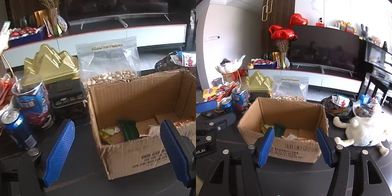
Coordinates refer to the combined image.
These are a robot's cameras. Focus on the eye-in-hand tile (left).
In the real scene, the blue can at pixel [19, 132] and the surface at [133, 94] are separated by 29.2 cm, point to point.
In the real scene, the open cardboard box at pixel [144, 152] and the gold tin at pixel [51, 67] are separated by 37.5 cm, point to point.
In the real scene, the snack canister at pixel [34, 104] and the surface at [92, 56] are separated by 24.3 cm, point to point.
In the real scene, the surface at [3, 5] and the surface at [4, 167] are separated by 403.2 cm, point to point.
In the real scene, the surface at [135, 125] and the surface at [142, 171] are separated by 13.1 cm, point to point.
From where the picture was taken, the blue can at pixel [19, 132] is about 33.8 cm away.
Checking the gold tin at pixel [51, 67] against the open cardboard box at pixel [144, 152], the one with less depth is the open cardboard box.
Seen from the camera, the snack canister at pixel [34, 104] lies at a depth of 38.2 cm.
